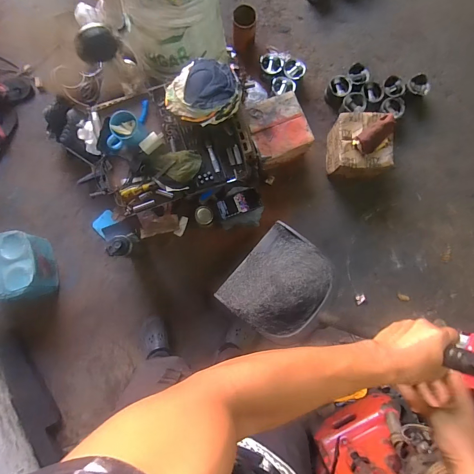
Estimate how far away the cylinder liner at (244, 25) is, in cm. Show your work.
Endpoints: (245, 4), (243, 53)
Actual span ≈ 20.8 cm
Span in the image = √((245 - 243)² + (53 - 4)²) = 49 px
Focal length ≈ 310 px
Distance = focal length × actual span / span in the image = 310 × 20.8 / 49 = 131.6 cm
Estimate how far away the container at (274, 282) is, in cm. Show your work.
Endpoints: (318, 248), (251, 326)
Actual span ≈ 26.9 cm
Span in the image = √((318 - 251)² + (326 - 248)²) = 103 px
Distance = focal length × actual span / span in the image = 310 × 26.9 / 103 = 81.0 cm
